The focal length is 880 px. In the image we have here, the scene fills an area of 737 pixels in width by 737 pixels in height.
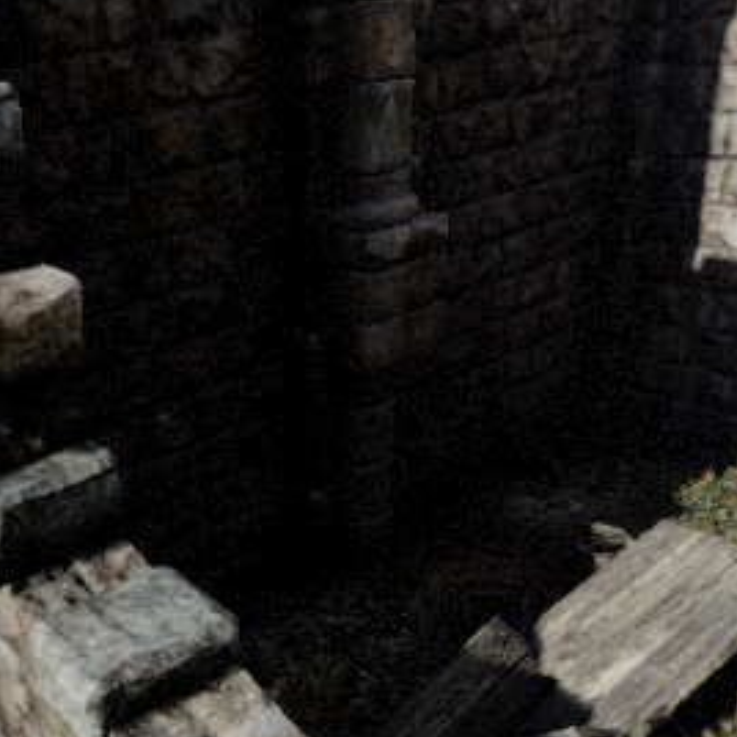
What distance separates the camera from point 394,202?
26.4ft

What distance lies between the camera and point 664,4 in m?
10.8

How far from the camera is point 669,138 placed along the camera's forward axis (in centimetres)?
1134

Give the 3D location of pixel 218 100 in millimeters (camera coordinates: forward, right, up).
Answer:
(7265, -1268, 2137)

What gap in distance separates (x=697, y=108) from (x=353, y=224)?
504 cm

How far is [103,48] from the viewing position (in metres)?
6.42

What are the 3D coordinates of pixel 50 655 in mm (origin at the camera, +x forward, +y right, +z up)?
(3748, -1462, -1330)

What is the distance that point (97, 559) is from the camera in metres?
4.49

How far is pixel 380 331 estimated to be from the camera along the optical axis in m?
8.10

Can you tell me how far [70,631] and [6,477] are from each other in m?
0.98

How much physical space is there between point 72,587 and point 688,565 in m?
5.23

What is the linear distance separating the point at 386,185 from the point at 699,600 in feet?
13.6

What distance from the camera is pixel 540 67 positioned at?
1008 centimetres

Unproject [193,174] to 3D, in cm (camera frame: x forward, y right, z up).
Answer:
(724, -147, 156)

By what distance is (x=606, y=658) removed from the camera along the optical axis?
702 centimetres

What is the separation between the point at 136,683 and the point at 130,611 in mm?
460

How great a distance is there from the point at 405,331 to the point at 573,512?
11.5 ft

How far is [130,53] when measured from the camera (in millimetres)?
6595
